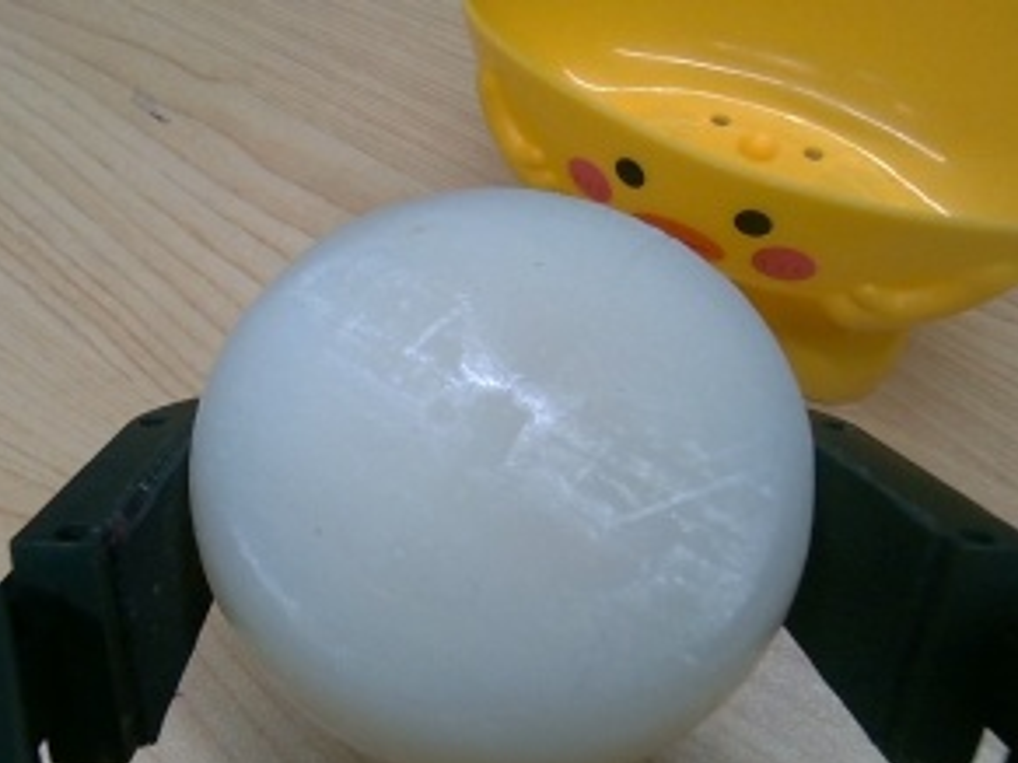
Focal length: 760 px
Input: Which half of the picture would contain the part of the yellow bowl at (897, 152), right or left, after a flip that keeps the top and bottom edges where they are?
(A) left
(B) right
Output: A
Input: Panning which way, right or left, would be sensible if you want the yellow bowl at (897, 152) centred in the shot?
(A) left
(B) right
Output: B
